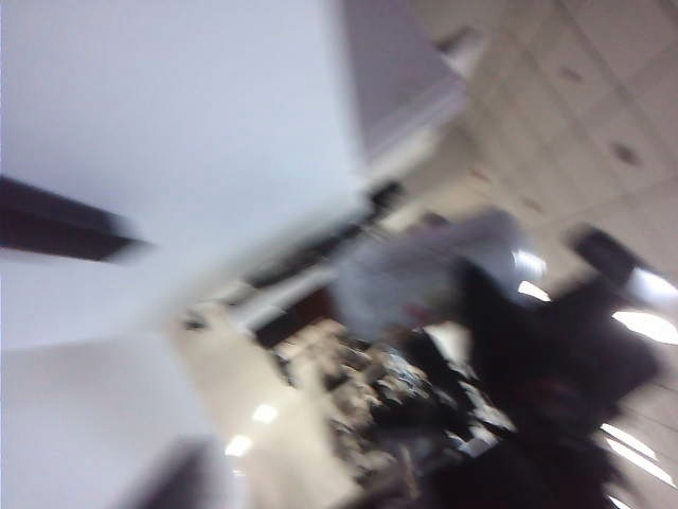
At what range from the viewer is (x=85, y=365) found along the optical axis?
18.59 inches

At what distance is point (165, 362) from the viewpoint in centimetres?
63.8
